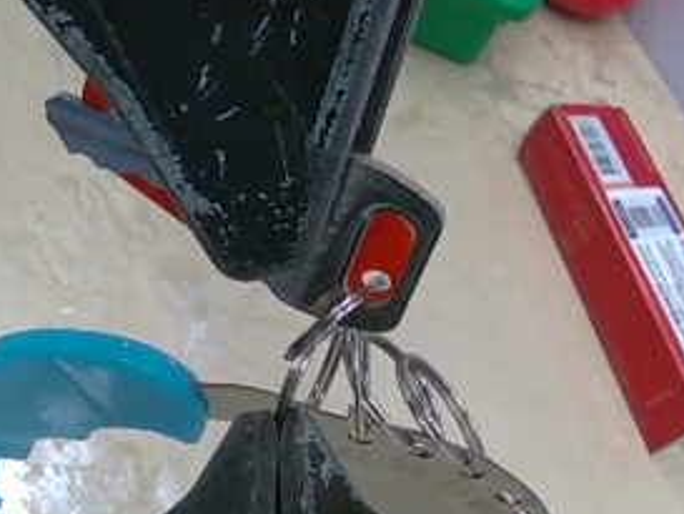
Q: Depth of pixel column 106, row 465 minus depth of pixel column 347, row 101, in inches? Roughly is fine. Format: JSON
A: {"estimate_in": 11}
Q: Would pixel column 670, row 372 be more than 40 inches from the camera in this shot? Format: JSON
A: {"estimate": false}
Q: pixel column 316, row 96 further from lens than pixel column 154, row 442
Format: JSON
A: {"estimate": false}
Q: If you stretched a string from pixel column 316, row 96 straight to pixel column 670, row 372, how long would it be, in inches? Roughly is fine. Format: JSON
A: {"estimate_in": 16}
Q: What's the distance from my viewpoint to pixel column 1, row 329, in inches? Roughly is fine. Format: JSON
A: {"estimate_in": 16}
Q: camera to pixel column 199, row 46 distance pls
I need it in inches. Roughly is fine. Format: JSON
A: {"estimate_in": 4}
